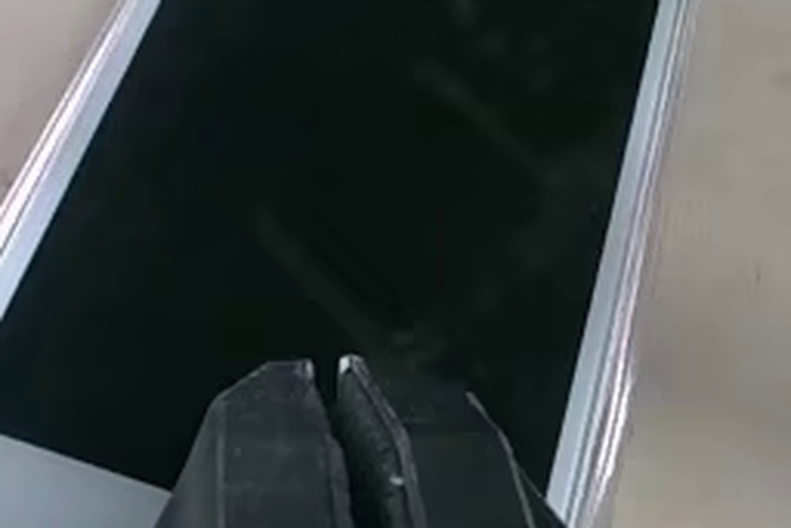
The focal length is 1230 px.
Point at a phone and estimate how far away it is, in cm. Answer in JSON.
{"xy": [363, 118], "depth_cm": 12.1}
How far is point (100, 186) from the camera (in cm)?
11.3
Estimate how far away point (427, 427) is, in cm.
8.4
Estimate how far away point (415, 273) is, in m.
0.115
